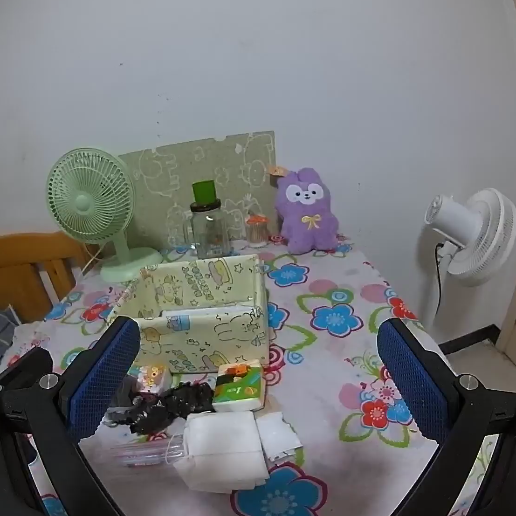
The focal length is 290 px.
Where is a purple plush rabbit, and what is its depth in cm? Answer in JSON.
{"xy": [302, 199], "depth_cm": 65.7}
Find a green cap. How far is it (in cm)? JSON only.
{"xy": [204, 190], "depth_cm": 61.5}
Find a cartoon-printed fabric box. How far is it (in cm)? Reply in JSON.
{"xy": [186, 342], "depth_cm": 31.7}
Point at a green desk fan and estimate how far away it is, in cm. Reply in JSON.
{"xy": [90, 184], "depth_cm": 49.8}
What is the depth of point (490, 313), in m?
0.987
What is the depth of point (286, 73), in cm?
64.5
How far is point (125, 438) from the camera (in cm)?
24.1
